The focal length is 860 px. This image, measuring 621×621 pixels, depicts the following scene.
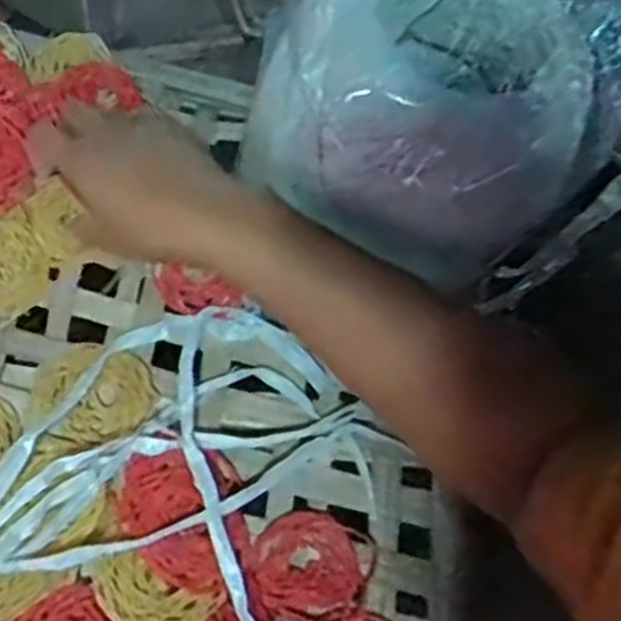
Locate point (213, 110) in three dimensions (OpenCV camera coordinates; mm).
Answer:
(-73, -151, 639)

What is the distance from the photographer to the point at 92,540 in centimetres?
47.6

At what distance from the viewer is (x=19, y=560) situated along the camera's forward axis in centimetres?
43.9

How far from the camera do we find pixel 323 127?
0.443 meters

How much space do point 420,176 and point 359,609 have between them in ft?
0.786

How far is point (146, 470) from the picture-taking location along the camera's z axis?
19.99 inches

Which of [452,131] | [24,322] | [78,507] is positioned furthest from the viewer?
[24,322]

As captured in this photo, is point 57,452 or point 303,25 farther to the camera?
point 57,452

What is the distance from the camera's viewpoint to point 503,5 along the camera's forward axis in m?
0.471

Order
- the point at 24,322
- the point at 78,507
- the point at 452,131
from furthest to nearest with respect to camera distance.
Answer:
the point at 24,322, the point at 78,507, the point at 452,131

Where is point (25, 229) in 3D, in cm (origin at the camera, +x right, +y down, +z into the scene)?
(-18.5, -5.2, 54.0)

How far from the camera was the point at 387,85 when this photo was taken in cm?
41.9

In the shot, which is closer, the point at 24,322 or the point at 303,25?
the point at 303,25

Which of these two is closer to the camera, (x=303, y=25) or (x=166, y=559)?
(x=303, y=25)

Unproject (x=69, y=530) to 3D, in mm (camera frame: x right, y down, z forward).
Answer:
(-132, 120, 472)

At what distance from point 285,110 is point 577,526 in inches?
9.34

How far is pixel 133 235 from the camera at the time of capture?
471 millimetres

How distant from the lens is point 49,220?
54.6 cm

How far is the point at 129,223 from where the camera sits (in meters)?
0.470

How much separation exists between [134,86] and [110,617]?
35.6 cm

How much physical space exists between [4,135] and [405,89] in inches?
10.59

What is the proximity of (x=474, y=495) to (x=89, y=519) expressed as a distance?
205 mm

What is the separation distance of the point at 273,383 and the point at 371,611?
0.447ft
